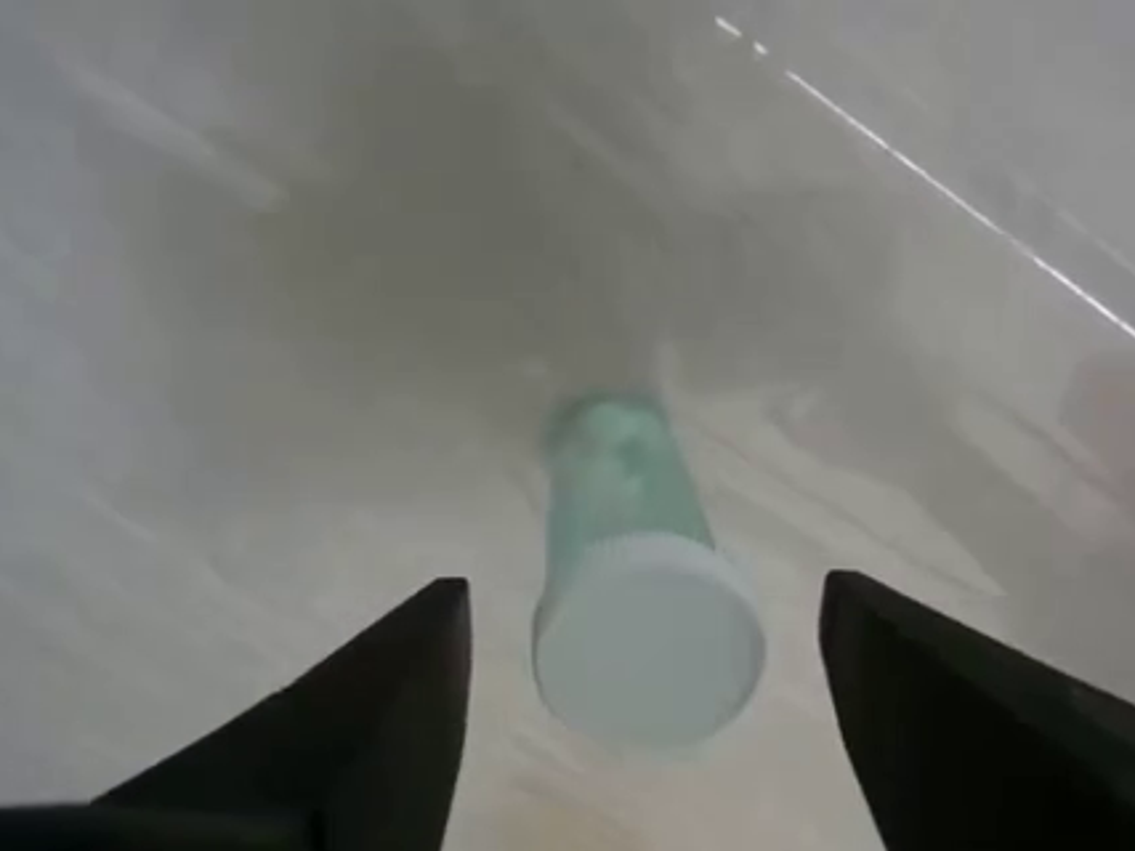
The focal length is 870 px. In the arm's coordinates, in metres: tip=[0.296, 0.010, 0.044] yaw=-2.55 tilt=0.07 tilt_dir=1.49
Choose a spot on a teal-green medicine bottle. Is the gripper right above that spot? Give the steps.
Teal-green medicine bottle: pixel (636, 591)
Going straight down, the gripper lands at: (667, 622)
Offset right in the picture ≈ -0.005 m
Offset up in the picture ≈ 0.013 m
Picture right, in the arm's axes = (cos(yaw), sin(yaw)) = (cos(-2.55), sin(-2.55)) = (-0.830, -0.558)
Picture up, in the arm's axes = (-sin(yaw), cos(yaw)) = (0.558, -0.830)
Move = offset right × picture right + offset up × picture up = -0.005 × (-0.830, -0.558) + 0.013 × (0.558, -0.830) = (0.011, -0.008) m
New position = tip + move = (0.296, 0.010) + (0.011, -0.008) = (0.307, 0.002) m
Length of the move = √(0.011² + (-0.008)²) = 0.014 m
Lined up (within 0.02 m)? 0.014 < 0.02, so yes
